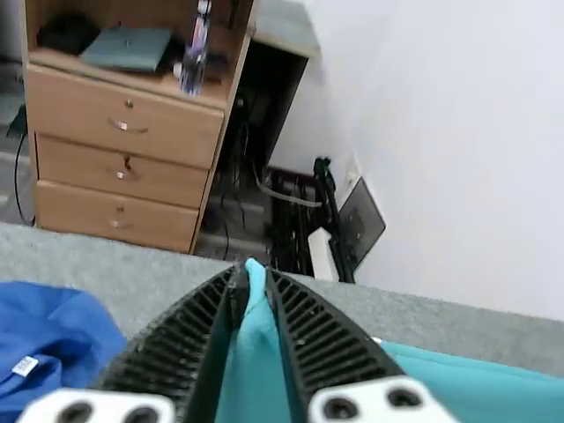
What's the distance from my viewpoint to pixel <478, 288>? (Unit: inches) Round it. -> 35 inches
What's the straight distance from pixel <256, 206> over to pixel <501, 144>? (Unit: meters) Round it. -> 1.12 meters
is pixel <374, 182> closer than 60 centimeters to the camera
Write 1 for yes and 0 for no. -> 0
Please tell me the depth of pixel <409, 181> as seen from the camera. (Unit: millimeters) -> 1160 millimeters
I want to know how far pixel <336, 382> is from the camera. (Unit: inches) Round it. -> 3 inches
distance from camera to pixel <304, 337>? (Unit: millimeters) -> 95 millimeters
